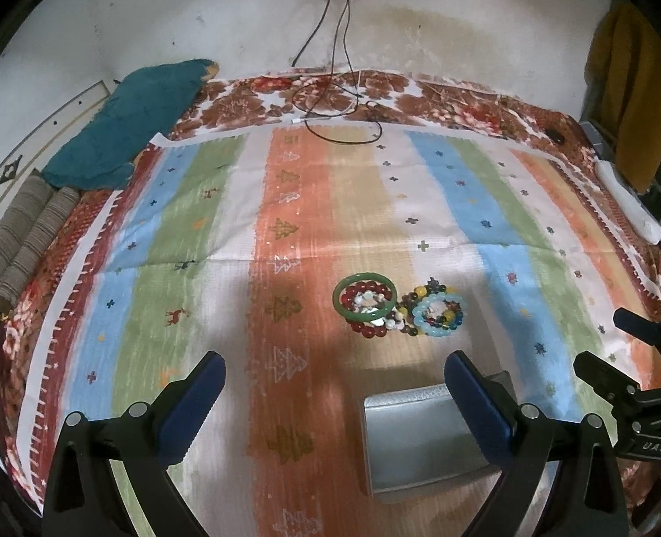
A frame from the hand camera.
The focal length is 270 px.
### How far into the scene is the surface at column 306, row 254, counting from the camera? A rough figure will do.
~348 millimeters

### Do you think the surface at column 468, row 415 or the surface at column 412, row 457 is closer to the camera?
the surface at column 468, row 415

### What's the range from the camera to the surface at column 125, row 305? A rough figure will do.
~293 millimeters

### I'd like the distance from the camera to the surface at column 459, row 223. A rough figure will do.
~394 millimeters

